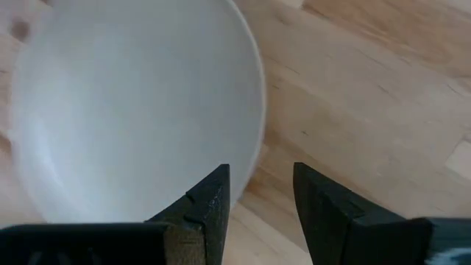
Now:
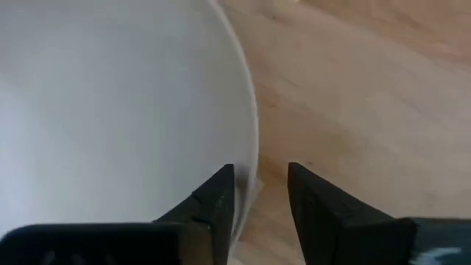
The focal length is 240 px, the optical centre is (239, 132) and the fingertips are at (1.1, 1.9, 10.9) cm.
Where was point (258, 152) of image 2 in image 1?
[266, 125]
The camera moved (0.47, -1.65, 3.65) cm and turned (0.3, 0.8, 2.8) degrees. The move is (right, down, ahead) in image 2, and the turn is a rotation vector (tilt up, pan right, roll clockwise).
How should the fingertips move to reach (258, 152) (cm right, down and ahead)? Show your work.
Match in image 1: (266, 125)
Lens distortion: small
Without the rotation = (266, 125) rotated by (-0.3, -0.8, -2.8) degrees = (262, 125)
Shift in y = 125 - 152 = -27 px
Pixels from centre = 125 - 132 = -7 px
Depth = (focal length * move down - pixels from centre * move ahead) / shift = (240 * (-1.65) - (-7) * 3.65) / (-27) = (-396 - (-25.55)) / (-27) = -370.45 / (-27) = 13.7 cm
Right of the camera = (x - centre x) * depth / focal length = (258 - 239) * 13.7 / 240 = 1.1 cm
Down from the camera = (y - centre y) * depth / focal length = (152 - 132) * 13.7 / 240 = 1.1 cm
Offset = (right, down, depth) - fingertips = (1.1, 1.1, 13.7) - (1.1, 1.9, 10.9) = (0.0, -0.8, 2.8) cm
Would closing now pinch that exact spot? no
